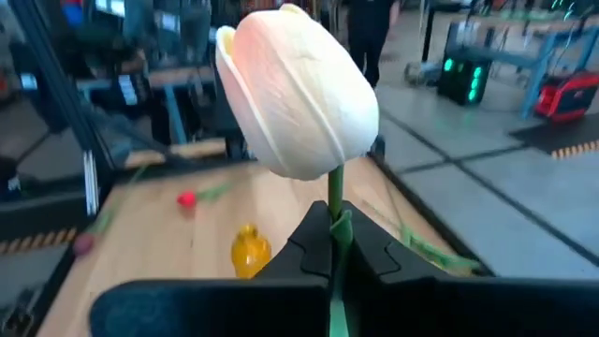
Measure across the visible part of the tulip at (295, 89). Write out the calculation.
Real size ~ 3.7 cm
Endpoints: (236, 118), (353, 62)
Size in the image = sqrt((353 - 236)**2 + (118 - 62)**2) = 130 px
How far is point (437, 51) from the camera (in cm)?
429.0
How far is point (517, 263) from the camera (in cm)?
155.5
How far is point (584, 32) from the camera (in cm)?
265.0
